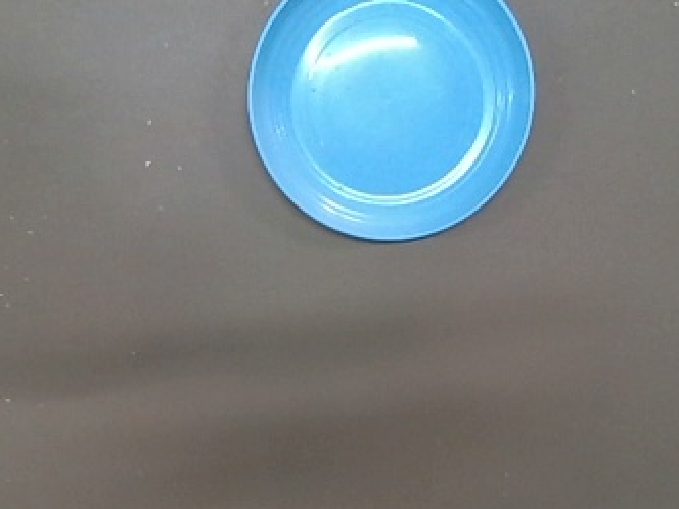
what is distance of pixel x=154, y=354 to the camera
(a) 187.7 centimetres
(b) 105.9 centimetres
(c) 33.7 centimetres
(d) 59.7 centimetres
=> d
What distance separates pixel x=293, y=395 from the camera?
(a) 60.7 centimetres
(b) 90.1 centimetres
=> a
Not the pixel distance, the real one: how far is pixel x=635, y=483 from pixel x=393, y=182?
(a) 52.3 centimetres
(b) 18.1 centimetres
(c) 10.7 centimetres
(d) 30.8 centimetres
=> d
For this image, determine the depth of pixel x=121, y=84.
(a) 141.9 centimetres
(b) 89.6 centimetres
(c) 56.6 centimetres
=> c
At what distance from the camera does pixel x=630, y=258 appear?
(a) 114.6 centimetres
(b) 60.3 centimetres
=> b
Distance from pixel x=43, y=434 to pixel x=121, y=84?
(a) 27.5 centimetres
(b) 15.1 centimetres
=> a
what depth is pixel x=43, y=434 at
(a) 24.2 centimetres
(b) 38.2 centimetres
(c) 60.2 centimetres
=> c
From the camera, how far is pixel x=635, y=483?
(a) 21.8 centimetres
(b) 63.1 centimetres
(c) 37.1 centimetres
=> b
